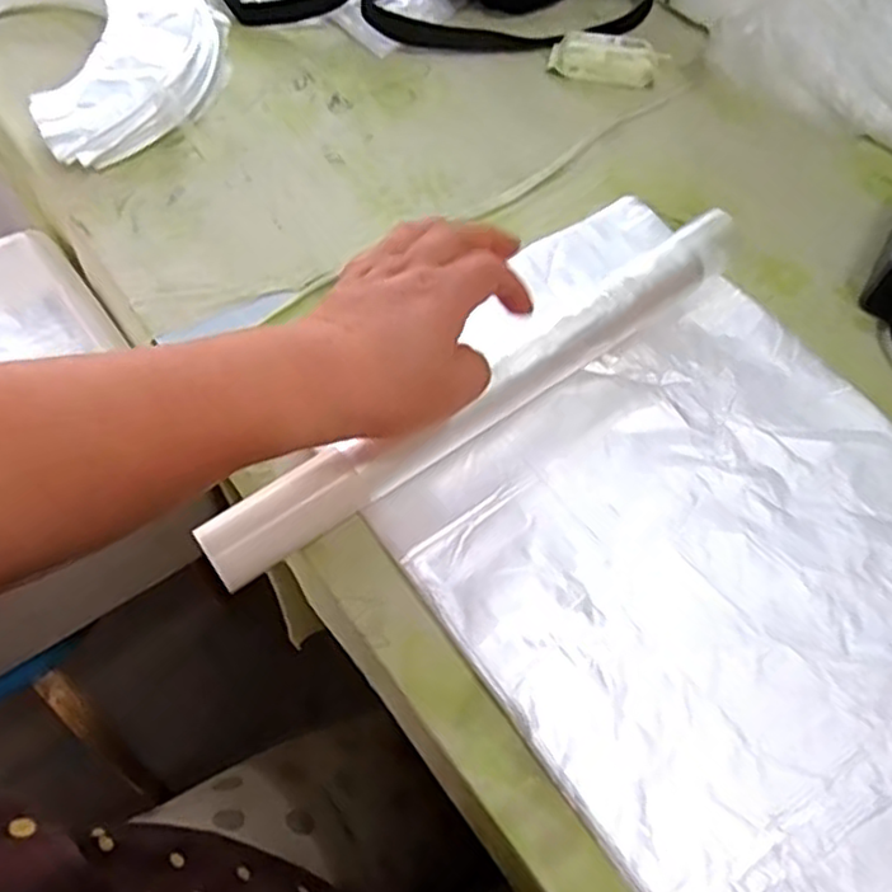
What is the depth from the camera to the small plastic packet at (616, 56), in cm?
69.5
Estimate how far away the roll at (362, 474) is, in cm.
49.1
